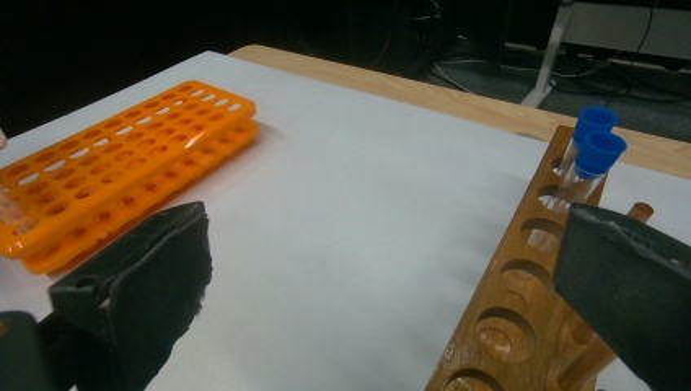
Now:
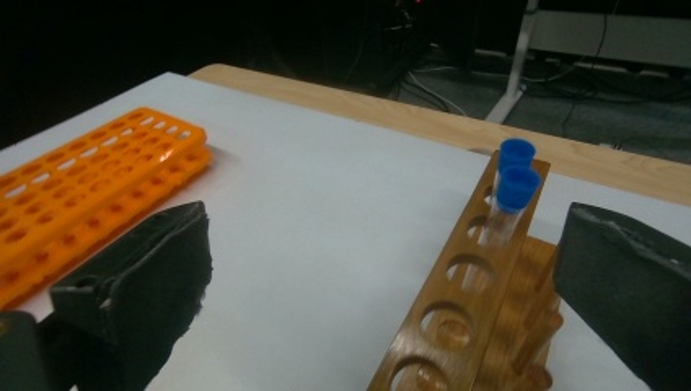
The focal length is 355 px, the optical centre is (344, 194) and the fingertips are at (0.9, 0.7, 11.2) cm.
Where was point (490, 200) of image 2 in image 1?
[560, 171]
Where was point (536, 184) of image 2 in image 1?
[621, 150]
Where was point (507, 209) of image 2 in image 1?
[588, 174]
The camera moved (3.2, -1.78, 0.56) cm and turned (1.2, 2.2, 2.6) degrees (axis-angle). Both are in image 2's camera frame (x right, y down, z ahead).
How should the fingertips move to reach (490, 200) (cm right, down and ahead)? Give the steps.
In image 1: (560, 171)
Lens distortion: small
With the camera's turn undone = (560, 171) rotated by (-1.2, -2.2, -2.6) degrees = (540, 170)
Disparity in x = 540 - 490 = 50 px
Pixels from centre = 540 - 344 = 196 px
Depth = (focal length · move right - pixels from centre · move ahead) / disparity = (355 · 3.2 - 196 · 0.56) / 50 = (1136 - 109.76) / 50 = 1026.24 / 50 = 20.5 cm
Right of the camera = (x - centre x) · depth / focal length = (490 - 344) · 20.5 / 355 = 8.4 cm
Down from the camera = (y - centre y) · depth / focal length = (200 - 194) · 20.5 / 355 = 0.3 cm
Offset = (right, down, depth) - fingertips = (8.4, 0.3, 20.5) - (0.9, 0.7, 11.2) = (7.5, -0.4, 9.3) cm
Between the fingers? no
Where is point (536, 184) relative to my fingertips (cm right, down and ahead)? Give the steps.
In image 1: (621, 150)
Lens distortion: small
With the camera's turn undone = (621, 150) rotated by (-1.2, -2.2, -2.6) degrees = (597, 147)
Disparity in x = 597 - 536 = 61 px
Pixels from centre = 597 - 344 = 253 px
Depth = (focal length · move right - pixels from centre · move ahead) / disparity = (355 · 3.2 - 253 · 0.56) / 61 = (1136 - 141.68) / 61 = 994.32 / 61 = 16.3 cm
Right of the camera = (x - centre x) · depth / focal length = (536 - 344) · 16.3 / 355 = 8.8 cm
Down from the camera = (y - centre y) · depth / focal length = (184 - 194) · 16.3 / 355 = -0.5 cm
Offset = (right, down, depth) - fingertips = (8.8, -0.5, 16.3) - (0.9, 0.7, 11.2) = (7.9, -1.2, 5.1) cm
Between the fingers? no
